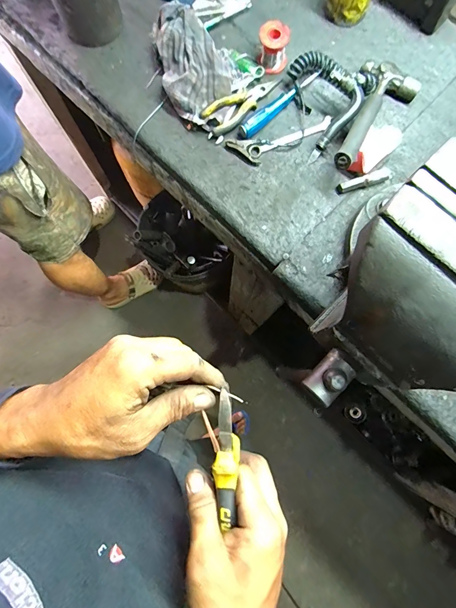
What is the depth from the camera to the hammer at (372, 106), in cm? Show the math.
Edges: (418, 81), (336, 168)
Actual size across the line of sight: about 19.5 cm
Size in the image = sqrt((418 - 336)^2 + (168 - 81)^2) = 120 px
Focal length: about 330 px
Depth = focal length * actual size / size in the image = 330 * 19.5 / 120 = 53.6 cm
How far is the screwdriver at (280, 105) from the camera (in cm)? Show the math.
Edges: (241, 139), (314, 72)
Actual size across the line of sight: about 17.5 cm
Size in the image = sqrt((314 - 241)^2 + (139 - 72)^2) = 99 px
Depth = focal length * actual size / size in the image = 330 * 17.5 / 99 = 58.3 cm
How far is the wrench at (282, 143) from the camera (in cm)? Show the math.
Edges: (225, 147), (331, 122)
Actual size across the line of sight: about 18.8 cm
Size in the image = sqrt((331 - 225)^2 + (147 - 122)^2) = 109 px
Depth = focal length * actual size / size in the image = 330 * 18.8 / 109 = 56.9 cm
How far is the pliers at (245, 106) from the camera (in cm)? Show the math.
Edges: (213, 128), (279, 83)
Actual size across the line of sight: about 13.9 cm
Size in the image = sqrt((279 - 213)^2 + (128 - 83)^2) = 80 px
Depth = focal length * actual size / size in the image = 330 * 13.9 / 80 = 57.3 cm
